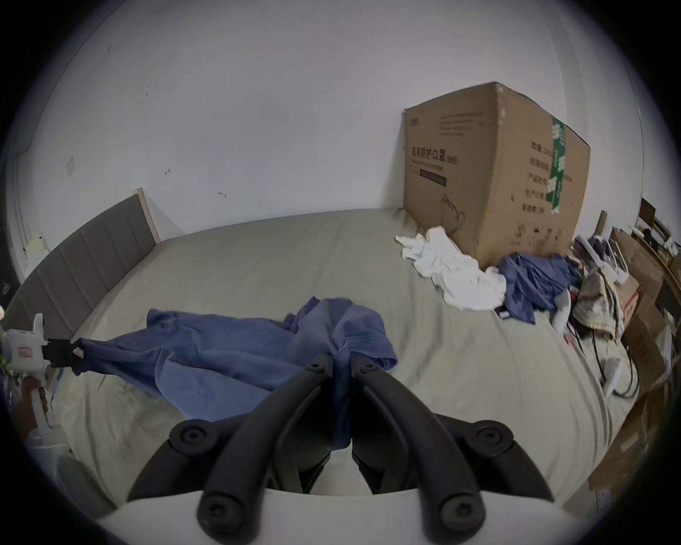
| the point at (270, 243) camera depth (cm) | 70.0 |
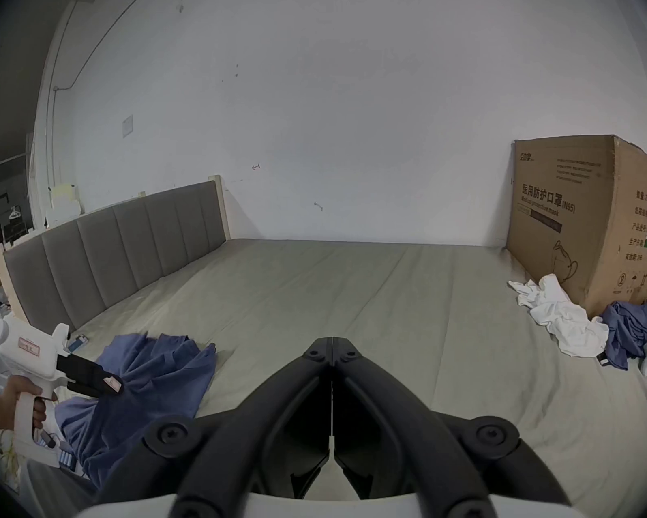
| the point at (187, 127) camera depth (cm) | 114.5 |
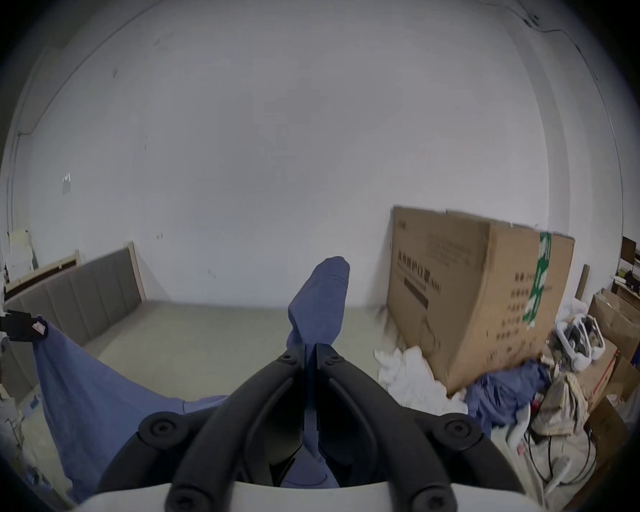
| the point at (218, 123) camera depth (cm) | 79.6 |
